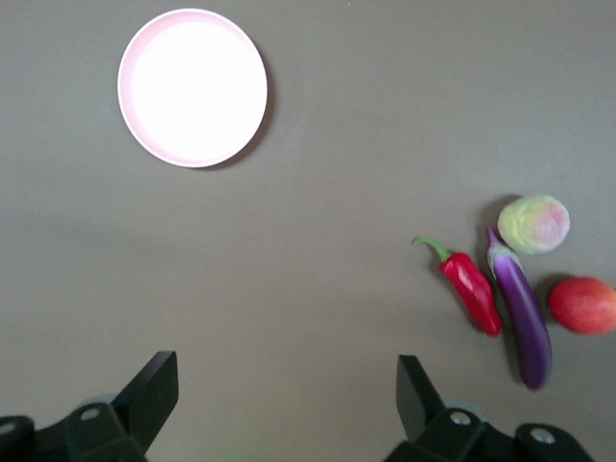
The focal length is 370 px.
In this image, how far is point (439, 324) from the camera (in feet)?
1.783

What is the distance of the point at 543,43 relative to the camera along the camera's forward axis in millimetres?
481

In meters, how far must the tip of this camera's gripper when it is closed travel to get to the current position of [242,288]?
0.394

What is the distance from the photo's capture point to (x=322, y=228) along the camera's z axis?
52.9 cm

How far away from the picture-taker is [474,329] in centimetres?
54.3

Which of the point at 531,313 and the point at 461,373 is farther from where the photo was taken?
the point at 461,373

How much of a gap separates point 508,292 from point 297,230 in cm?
30.0

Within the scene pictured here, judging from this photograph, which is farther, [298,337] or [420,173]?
[298,337]

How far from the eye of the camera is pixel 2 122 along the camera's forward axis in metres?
0.526

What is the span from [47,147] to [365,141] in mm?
451

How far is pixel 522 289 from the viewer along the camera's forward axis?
49.3 centimetres

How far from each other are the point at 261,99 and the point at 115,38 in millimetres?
221

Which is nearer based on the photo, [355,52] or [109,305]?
[355,52]

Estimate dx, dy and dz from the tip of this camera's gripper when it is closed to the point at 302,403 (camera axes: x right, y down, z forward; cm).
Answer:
(-0.3, 19.7, 40.7)

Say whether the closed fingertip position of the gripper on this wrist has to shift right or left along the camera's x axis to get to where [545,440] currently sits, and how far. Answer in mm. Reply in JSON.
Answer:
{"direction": "right", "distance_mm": 69}

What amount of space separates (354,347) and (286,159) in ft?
0.959

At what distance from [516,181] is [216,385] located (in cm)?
53.0

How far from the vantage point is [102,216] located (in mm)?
540

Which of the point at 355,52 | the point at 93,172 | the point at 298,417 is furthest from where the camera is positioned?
the point at 298,417

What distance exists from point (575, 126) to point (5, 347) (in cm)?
89.4

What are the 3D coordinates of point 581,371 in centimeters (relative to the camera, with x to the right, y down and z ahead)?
(39.9, 20.0, 54.5)

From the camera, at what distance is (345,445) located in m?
0.578

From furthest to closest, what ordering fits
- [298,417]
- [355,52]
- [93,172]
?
[298,417] → [93,172] → [355,52]

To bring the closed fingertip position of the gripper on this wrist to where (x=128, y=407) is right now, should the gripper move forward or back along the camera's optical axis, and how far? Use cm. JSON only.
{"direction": "back", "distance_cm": 5.0}

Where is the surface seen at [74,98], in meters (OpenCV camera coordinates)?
(-0.331, -0.191, 0.517)

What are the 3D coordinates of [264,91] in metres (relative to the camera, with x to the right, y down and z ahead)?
(-0.061, -0.186, 0.483)

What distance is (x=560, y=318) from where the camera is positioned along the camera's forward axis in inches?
19.41
